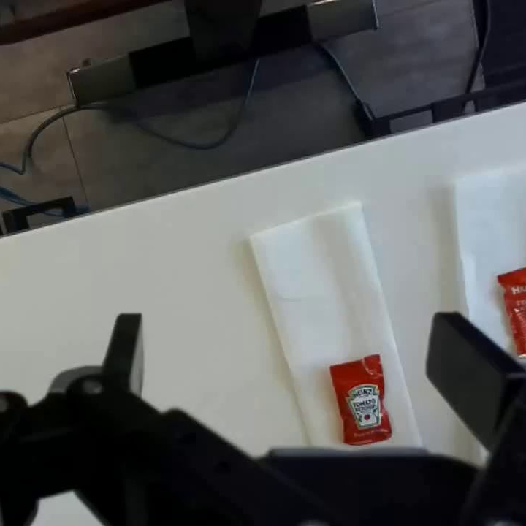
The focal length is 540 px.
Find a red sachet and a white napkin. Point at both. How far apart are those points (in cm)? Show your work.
Red sachet: at (357, 380), depth: about 40.4 cm
White napkin: at (315, 261), depth: about 39.2 cm
Offset in the image plane: about 9.6 cm
Depth offset = 40.4 - 39.2 = 1.2 cm
Total distance = sqrt(offset in the image plane^2 + depth offset^2) = sqrt(9.6^2 + 1.2^2) = 9.7 cm
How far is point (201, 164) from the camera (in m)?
1.159
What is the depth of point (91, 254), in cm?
40.2
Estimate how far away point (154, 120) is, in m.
1.149
